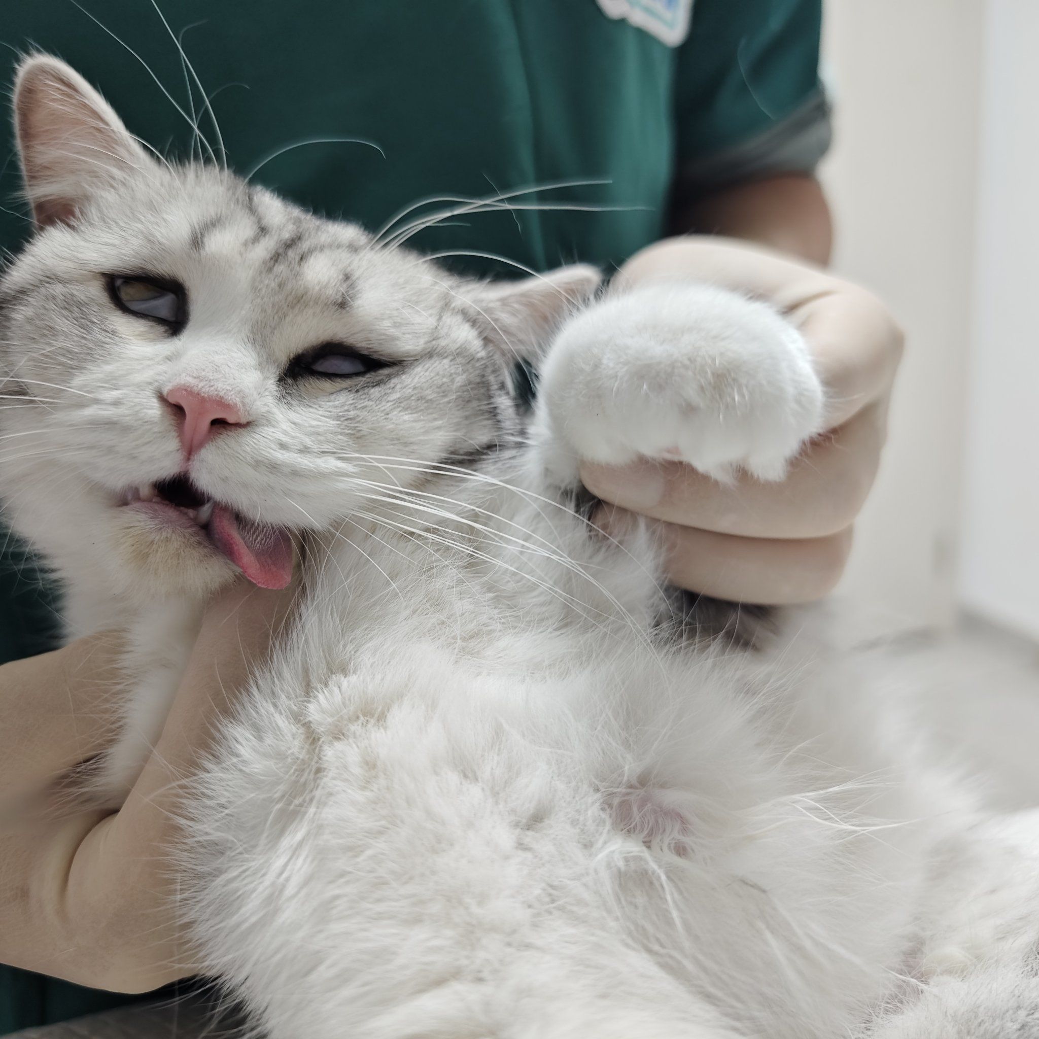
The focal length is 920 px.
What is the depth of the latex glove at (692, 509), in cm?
27.2
